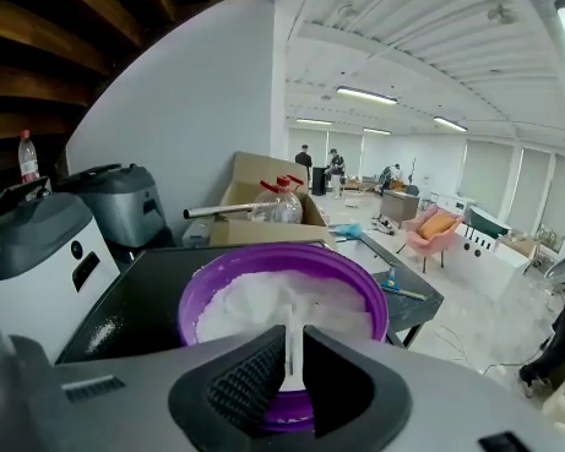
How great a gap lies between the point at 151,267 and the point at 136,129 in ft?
4.098

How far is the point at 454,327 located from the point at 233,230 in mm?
2385

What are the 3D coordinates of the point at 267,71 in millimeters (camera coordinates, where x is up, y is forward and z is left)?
(1115, 1133, 117)

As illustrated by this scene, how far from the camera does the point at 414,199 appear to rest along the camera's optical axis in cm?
362.7

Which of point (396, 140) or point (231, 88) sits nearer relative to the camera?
point (231, 88)

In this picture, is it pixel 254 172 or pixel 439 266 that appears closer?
pixel 254 172

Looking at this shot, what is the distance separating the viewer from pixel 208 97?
44.20 inches

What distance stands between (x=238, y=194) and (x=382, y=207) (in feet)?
13.403

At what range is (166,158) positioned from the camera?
1217mm

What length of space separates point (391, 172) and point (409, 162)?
68.6 cm

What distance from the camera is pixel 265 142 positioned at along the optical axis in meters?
1.336

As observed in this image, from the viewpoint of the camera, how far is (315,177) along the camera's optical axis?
500.2cm

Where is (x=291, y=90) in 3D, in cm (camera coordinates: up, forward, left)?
(276.5, 332.4, -14.7)

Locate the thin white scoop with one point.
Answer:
(292, 348)

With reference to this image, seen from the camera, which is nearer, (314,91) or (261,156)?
(261,156)

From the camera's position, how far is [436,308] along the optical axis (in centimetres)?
68.1

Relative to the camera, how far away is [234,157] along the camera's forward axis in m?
1.310

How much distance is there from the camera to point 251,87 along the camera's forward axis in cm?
116.1
